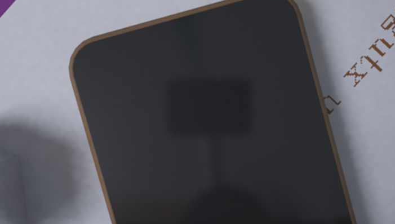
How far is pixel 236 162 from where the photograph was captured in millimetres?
98

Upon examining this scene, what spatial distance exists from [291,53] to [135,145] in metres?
0.055

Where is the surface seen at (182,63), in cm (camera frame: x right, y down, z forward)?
(-0.5, -1.5, 9.8)

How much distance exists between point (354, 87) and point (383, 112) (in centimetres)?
1.3

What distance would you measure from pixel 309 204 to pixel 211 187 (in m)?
0.031

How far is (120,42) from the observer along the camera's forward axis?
98 mm

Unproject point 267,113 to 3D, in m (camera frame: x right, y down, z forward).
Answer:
(0.021, 0.001, 0.097)

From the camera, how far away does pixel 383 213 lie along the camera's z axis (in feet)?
0.342

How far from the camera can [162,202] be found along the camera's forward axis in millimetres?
99

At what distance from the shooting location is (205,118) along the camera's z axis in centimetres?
9.8

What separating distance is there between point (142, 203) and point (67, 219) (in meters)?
0.029

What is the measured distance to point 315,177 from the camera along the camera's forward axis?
0.097 metres

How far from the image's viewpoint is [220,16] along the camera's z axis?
0.097 metres

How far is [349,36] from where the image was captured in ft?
0.341

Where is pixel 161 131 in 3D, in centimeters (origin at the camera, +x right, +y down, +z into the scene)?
(-1.1, 0.6, 9.8)

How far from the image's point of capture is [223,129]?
0.098 metres
